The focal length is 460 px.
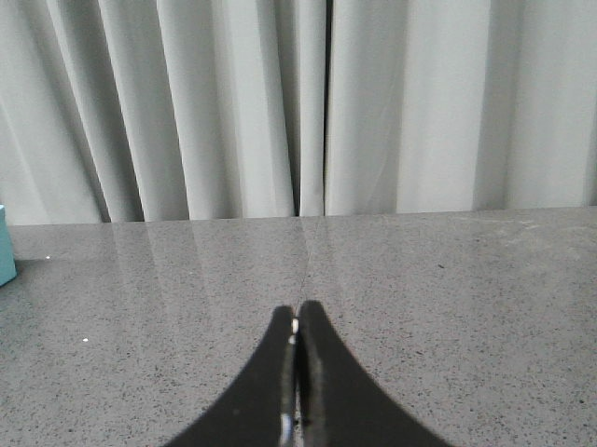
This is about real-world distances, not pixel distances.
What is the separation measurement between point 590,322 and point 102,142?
736mm

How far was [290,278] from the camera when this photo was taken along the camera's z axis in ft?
1.88

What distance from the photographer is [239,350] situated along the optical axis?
445 millimetres

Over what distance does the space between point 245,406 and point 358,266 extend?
526 millimetres

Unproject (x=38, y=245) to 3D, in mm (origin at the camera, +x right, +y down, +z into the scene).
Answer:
(-417, 53, 753)

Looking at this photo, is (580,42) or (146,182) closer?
(580,42)

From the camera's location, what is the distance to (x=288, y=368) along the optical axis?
3.25 inches

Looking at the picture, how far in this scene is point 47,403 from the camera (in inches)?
15.69

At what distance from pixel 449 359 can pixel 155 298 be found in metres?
0.34

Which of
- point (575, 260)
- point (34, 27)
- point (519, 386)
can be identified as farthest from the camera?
point (34, 27)

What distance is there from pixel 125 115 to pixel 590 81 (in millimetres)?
701

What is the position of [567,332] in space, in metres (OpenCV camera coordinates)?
(0.250, 0.111, 0.427)

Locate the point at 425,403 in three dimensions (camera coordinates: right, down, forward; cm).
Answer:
(10.2, 14.9, 36.1)

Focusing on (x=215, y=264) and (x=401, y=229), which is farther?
(x=401, y=229)

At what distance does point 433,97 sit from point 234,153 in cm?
32.8

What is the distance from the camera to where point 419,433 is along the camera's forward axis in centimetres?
6.3

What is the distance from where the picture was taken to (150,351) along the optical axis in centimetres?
45.7

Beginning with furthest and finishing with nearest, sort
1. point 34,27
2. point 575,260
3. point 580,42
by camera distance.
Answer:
point 34,27 > point 580,42 > point 575,260

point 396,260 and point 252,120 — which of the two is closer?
point 396,260

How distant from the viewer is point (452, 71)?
66.5cm

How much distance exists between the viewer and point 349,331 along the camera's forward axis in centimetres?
45.9

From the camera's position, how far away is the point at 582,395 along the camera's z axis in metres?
0.35

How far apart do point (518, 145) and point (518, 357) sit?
41.1 cm
